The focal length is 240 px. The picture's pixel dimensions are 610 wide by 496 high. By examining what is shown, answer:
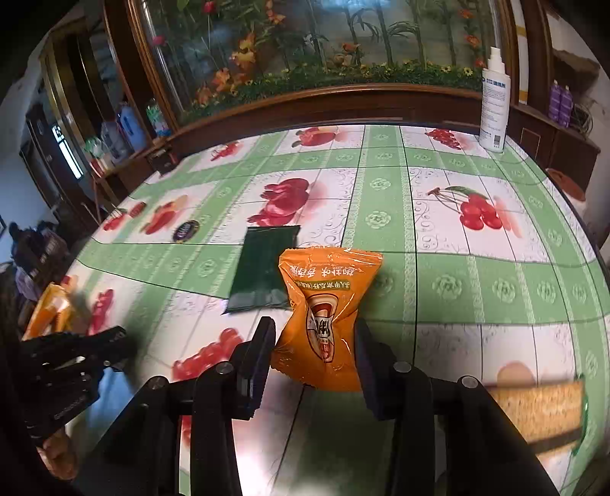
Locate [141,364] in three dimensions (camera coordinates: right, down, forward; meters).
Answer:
(-0.144, 0.087, 0.147)

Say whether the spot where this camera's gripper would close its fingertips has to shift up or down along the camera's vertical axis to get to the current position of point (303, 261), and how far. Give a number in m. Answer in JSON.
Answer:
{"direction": "up", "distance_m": 0.037}

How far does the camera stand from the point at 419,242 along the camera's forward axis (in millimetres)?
173

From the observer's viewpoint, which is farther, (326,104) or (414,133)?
(326,104)

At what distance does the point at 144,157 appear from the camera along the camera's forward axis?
3.449 ft

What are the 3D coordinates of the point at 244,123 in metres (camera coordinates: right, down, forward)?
(-0.333, -0.697, 0.992)

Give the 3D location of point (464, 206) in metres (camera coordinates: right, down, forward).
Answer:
(0.148, -0.055, 0.188)

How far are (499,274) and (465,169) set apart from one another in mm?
161

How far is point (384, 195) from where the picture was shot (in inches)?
8.61

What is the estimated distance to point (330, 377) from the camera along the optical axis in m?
0.114

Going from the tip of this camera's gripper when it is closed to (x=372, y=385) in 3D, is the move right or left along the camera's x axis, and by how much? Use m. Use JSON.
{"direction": "right", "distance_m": 0.020}

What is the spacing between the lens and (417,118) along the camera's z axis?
2.661 ft

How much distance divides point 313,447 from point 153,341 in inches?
6.07

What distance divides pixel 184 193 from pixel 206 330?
0.896 ft

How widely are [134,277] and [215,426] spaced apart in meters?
0.258

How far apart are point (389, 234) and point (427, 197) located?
0.222 ft

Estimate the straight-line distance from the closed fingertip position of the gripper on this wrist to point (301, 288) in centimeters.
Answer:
2.4

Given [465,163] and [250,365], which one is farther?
[465,163]

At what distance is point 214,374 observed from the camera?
7.1cm

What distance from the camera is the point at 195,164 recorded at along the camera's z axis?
42.0cm

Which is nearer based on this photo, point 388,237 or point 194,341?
point 194,341

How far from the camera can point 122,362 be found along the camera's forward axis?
0.143 m

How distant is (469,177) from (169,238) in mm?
372

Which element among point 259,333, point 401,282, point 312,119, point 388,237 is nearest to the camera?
point 259,333

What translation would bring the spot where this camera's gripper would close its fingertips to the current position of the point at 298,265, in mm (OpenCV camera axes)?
(-9, -35, 11)

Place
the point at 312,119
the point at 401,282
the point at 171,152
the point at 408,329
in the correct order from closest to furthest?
the point at 408,329 < the point at 401,282 < the point at 171,152 < the point at 312,119

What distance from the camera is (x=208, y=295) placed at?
0.181m
